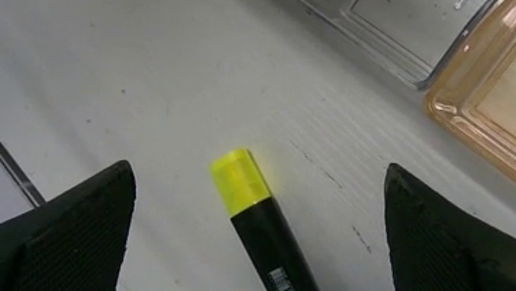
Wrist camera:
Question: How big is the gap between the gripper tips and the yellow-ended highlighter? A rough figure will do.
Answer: 16 cm

